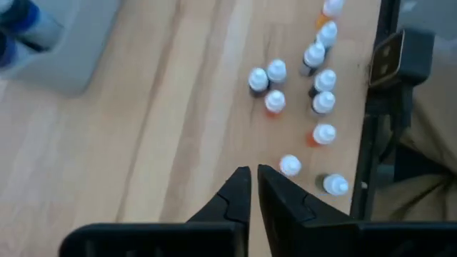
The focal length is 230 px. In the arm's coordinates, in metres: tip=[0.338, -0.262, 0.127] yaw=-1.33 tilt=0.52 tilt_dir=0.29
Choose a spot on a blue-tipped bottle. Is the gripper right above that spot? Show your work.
Blue-tipped bottle: at (27, 23)
Going straight down, the gripper lands at: (244, 171)
Offset right in the picture ≈ -0.203 m
Offset up in the picture ≈ 0.136 m
Picture right, in the arm's axes = (cos(yaw), sin(yaw)) = (cos(-1.33), sin(-1.33)) = (0.238, -0.971)
Picture up, in the arm's axes = (-sin(yaw), cos(yaw)) = (0.971, 0.238)
Move = offset right * picture right + offset up * picture up = -0.203 * (0.238, -0.971) + 0.136 * (0.971, 0.238) = (0.084, 0.229) m
New position = tip + move = (0.338, -0.262) + (0.084, 0.229) = (0.422, -0.033) m
Distance to move = sqrt(0.084^2 + 0.229^2) = 0.244 m
Lined up (within 0.02 m)? 0.244 >= 0.02, so no
